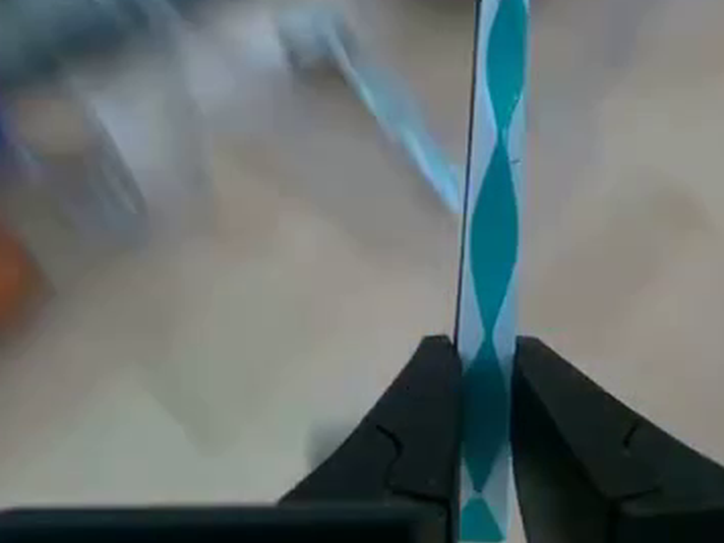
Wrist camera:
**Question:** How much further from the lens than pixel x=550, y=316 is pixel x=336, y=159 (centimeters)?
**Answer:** 6.3 centimetres.

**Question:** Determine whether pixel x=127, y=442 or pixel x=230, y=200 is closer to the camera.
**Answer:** Pixel x=127, y=442.

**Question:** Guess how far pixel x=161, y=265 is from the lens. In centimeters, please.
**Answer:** 32.2 centimetres.

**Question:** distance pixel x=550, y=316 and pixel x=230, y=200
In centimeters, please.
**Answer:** 17.0 centimetres.

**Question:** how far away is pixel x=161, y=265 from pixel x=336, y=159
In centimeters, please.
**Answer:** 10.6 centimetres.

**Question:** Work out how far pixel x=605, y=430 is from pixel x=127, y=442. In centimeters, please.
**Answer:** 23.9 centimetres.

